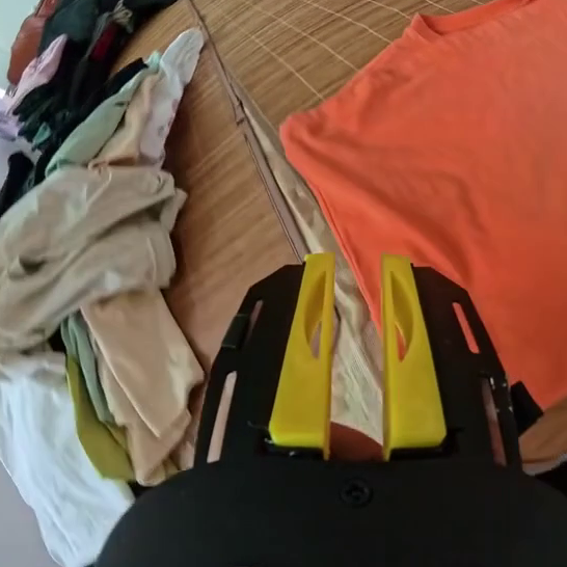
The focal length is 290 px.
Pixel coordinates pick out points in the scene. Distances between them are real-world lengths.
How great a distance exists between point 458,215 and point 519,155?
0.341 ft

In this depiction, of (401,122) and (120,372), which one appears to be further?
(120,372)

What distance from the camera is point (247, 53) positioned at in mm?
515

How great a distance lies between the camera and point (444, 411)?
6.1cm

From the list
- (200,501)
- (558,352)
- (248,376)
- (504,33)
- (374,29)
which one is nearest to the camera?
(200,501)

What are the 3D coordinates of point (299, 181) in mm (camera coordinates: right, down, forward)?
(18, -134, 374)

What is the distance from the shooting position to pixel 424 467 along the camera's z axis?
48mm

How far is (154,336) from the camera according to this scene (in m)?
0.420

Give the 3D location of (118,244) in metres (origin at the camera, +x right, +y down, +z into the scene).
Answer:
(-0.248, -0.053, 0.410)

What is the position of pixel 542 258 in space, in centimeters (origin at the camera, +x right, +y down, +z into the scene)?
(22.4, -2.0, 18.8)

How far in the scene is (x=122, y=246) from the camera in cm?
40.9

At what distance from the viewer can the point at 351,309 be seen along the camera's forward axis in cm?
29.8

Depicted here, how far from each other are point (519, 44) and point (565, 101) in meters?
0.121

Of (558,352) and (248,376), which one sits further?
(558,352)

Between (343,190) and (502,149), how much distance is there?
185mm

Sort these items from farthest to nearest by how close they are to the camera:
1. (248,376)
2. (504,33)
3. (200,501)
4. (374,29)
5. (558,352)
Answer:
(374,29) > (504,33) > (558,352) > (248,376) > (200,501)

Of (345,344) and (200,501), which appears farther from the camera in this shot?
(345,344)

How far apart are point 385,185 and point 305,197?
0.364 feet

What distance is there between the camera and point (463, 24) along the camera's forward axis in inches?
11.07

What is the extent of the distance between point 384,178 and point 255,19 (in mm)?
632

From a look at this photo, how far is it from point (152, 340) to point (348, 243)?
312mm

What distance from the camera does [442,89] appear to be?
10.83 inches

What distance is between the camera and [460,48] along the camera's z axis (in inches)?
10.71
